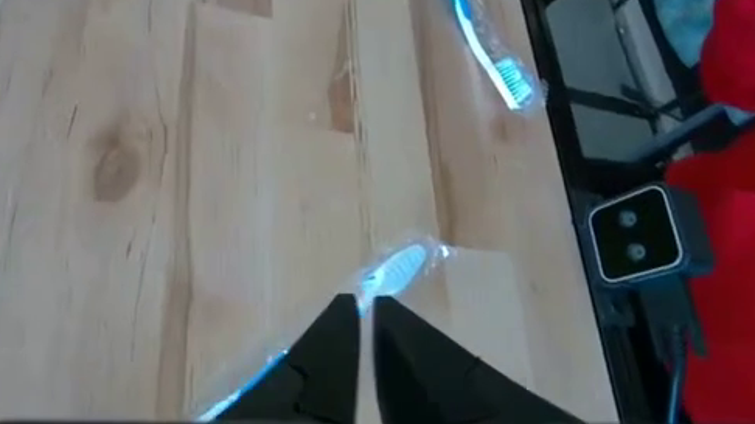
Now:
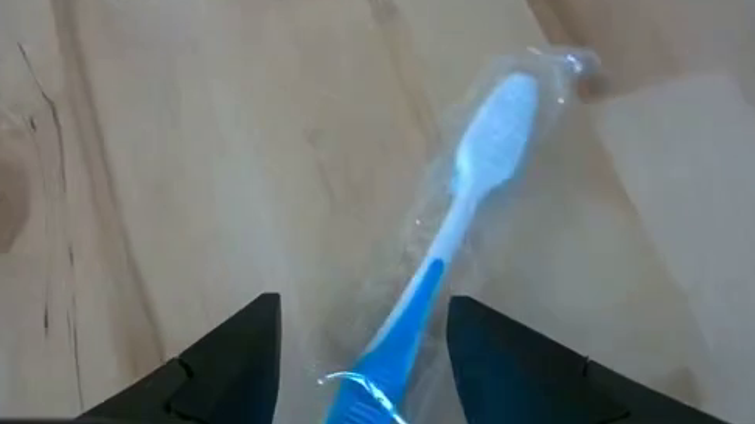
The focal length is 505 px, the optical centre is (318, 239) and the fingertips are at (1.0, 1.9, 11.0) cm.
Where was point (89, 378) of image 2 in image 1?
[146, 289]
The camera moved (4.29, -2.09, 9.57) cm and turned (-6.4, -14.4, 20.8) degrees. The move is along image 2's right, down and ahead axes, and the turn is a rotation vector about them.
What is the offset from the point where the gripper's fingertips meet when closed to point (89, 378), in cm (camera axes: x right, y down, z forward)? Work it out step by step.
In image 1: (146, 289)
Lens distortion: small
Without the rotation = (146, 289) rotated by (6.4, 14.4, -20.8) degrees = (295, 265)
Parallax in x = 295 - 89 = 206 px
Pixels from centre = 295 - 318 = -23 px
Depth = (focal length × move right - pixels from centre × move ahead) / parallax = (505 × 4.29 - (-23) × 9.57) / 206 = (2166.45 - (-220.11)) / 206 = 2386.56 / 206 = 11.6 cm
Right of the camera = (x - centre x) × depth / focal length = (89 - 318) × 11.6 / 505 = -5.3 cm
Down from the camera = (y - centre y) × depth / focal length = (378 - 239) × 11.6 / 505 = 3.2 cm
From the fingertips = (right, down, depth) - fingertips = (-5.3, 3.2, 11.6) - (1.0, 1.9, 11.0) = (-6.3, 1.3, 0.6) cm
Between the fingers? no
